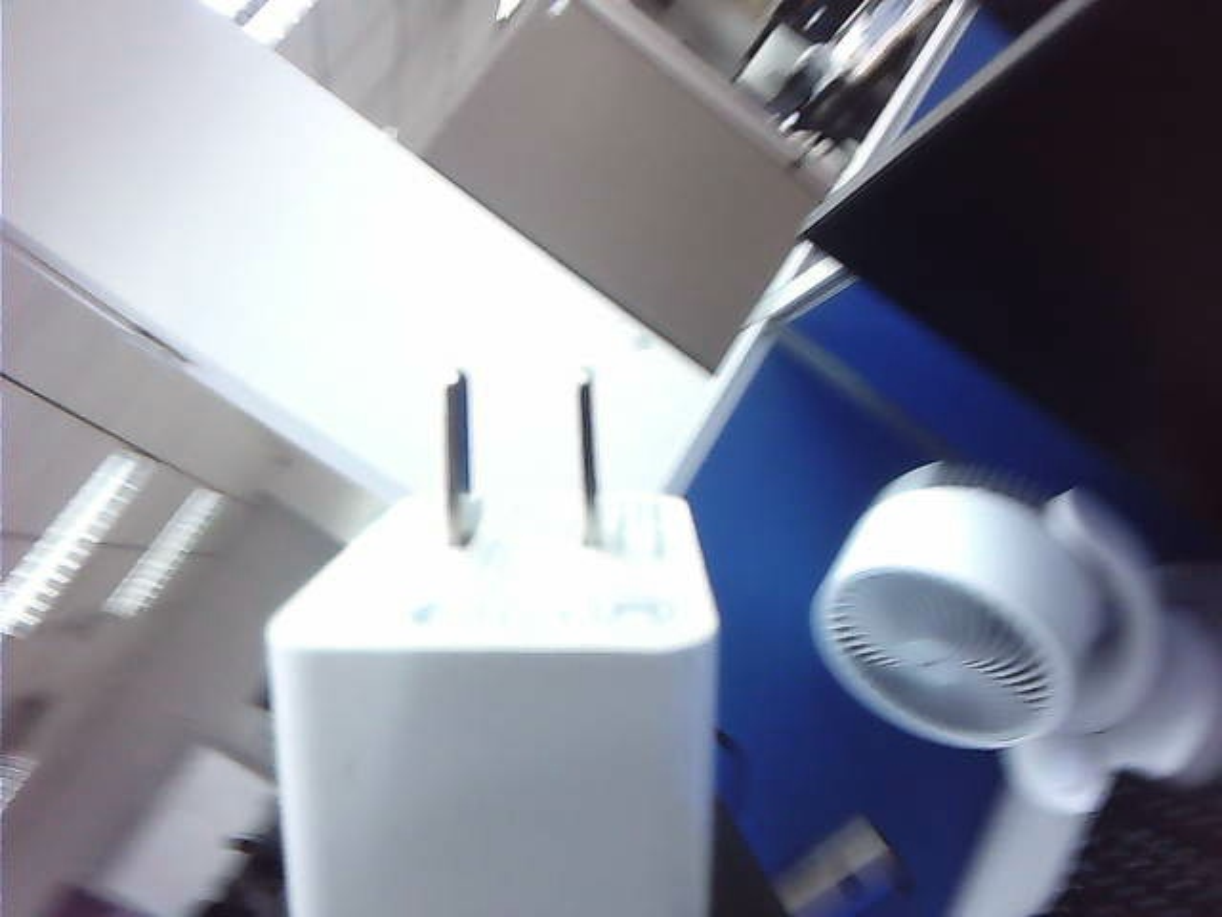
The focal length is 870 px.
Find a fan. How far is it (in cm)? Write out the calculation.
Location: (990, 612)
Opposite edges: (982, 747), (1110, 513)
Apparent size = sqrt((1110 - 982)**2 + (747 - 513)**2) = 267 px
Actual size ~ 21.0 cm
Distance = focal length * actual size / apparent size = 870 * 21.0 / 267 = 68.4 cm
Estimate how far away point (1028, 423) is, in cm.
79.3
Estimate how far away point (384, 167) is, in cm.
190.7
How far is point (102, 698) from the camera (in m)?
4.70
